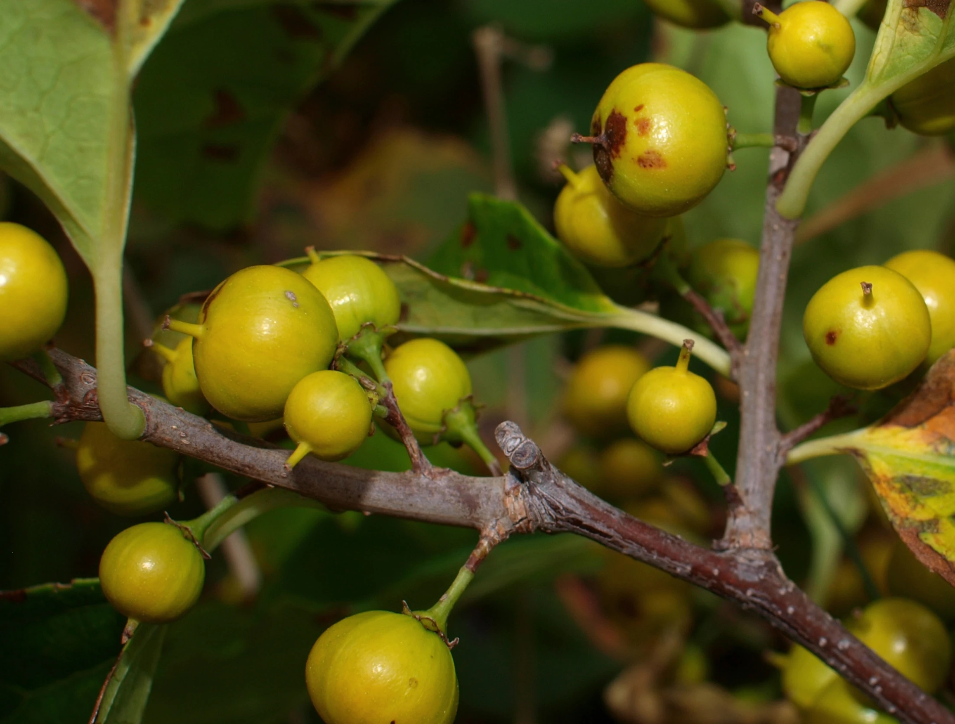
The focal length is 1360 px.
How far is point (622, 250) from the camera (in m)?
0.078
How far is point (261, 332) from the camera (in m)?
0.067
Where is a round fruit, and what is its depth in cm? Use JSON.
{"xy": [259, 340], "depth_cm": 6.7}
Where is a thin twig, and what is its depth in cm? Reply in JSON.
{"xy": [815, 424], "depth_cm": 7.9}
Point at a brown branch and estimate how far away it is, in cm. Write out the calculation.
Position in the image: (764, 352)
Edge pixels: (745, 547), (787, 88)
Apparent span = sqrt((787 - 745)**2 + (547 - 88)**2) = 461 px
Physical span ~ 2.7 cm
Distance = focal length * physical span / apparent span = 1360 * 2.7 / 461 = 8.0 cm
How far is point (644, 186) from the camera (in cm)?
7.1
